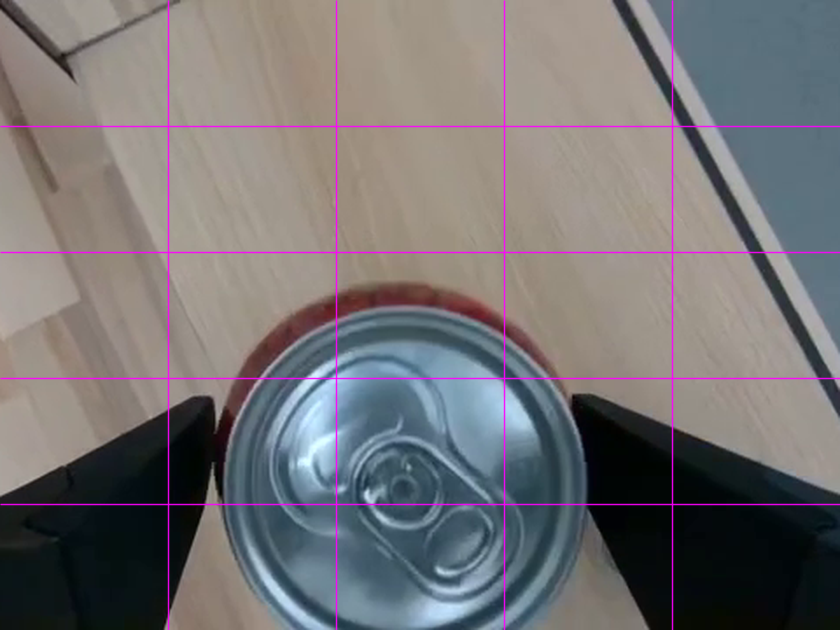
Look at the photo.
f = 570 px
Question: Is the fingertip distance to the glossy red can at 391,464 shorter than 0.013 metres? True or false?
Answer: False.

